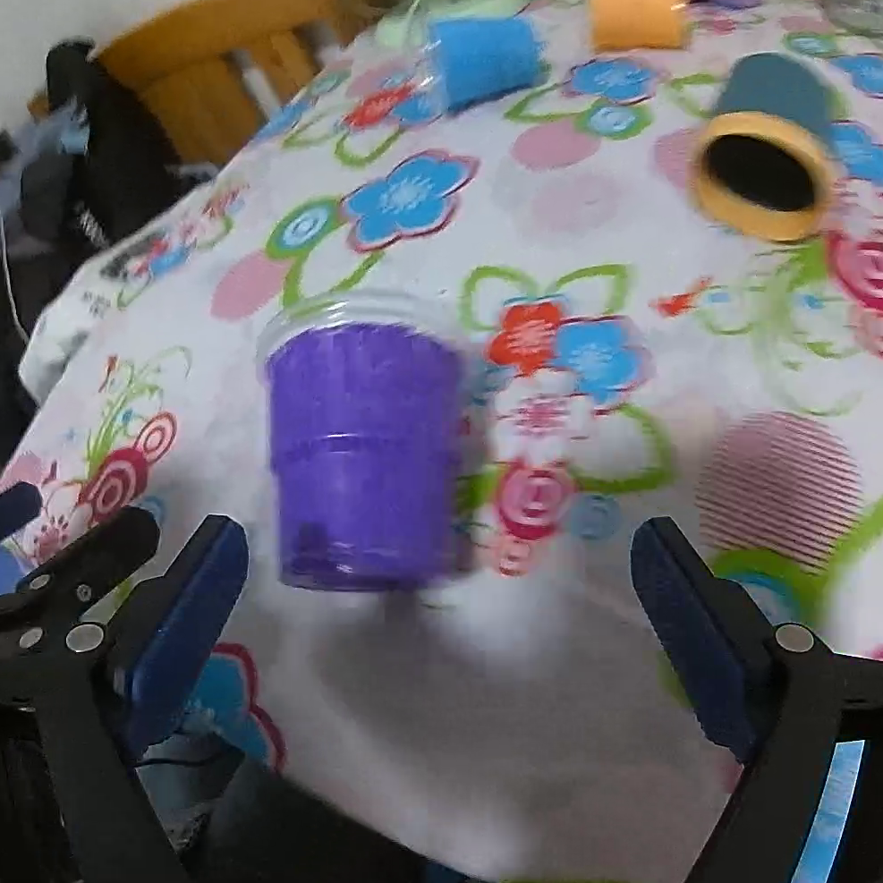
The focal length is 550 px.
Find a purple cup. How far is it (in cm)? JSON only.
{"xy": [364, 370], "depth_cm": 15.8}
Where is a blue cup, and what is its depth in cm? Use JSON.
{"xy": [484, 59], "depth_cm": 32.5}
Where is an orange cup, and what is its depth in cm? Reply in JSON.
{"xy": [638, 11], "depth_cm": 31.9}
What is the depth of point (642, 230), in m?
0.24
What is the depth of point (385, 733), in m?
0.15
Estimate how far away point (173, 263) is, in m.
0.37
